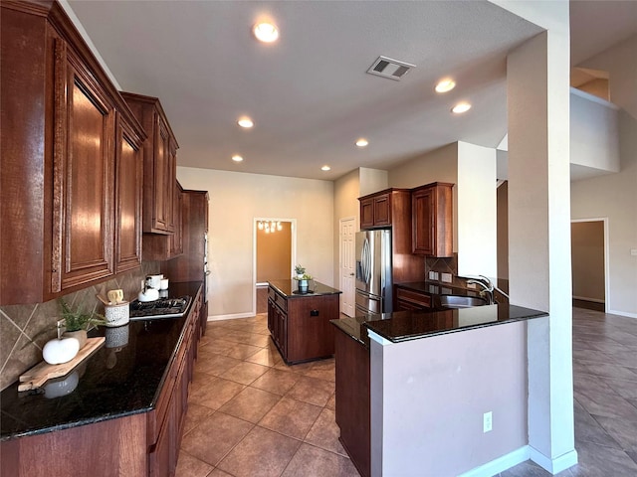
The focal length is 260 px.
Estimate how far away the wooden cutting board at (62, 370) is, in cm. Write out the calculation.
Edges: (17, 386), (104, 343)
Real size ≈ 42.5 cm
Size in pixels = sqrt((104 - 17)^2 + (386 - 343)^2) = 97 px
Distance from the camera = focal length * real size / size in pixels = 260 * 42.5 / 97 = 113.9 cm
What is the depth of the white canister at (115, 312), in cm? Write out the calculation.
Edges: (104, 314), (130, 314)
Real size ≈ 18.2 cm
Size in pixels = 130 - 104 = 26 px
Distance from the camera = focal length * real size / size in pixels = 260 * 18.2 / 26 = 182.0 cm
